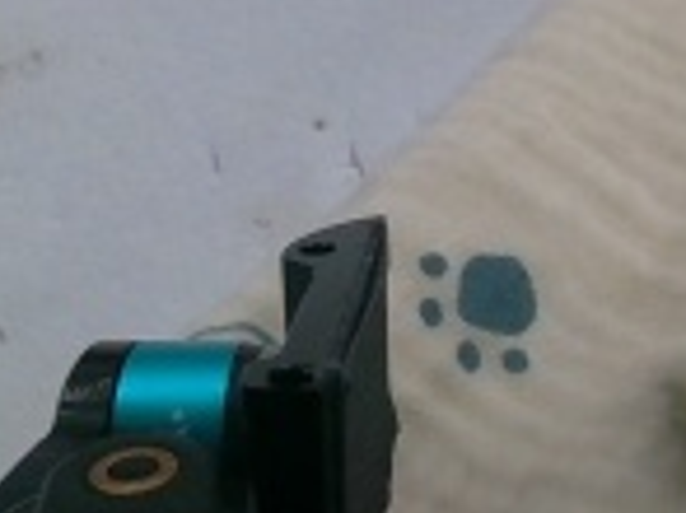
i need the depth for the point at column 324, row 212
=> around 0.150 meters
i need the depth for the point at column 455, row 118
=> around 0.136 meters
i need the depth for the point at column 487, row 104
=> around 0.137 meters
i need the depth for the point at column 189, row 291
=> around 0.142 meters
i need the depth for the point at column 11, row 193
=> around 0.149 meters
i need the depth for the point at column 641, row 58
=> around 0.145 meters
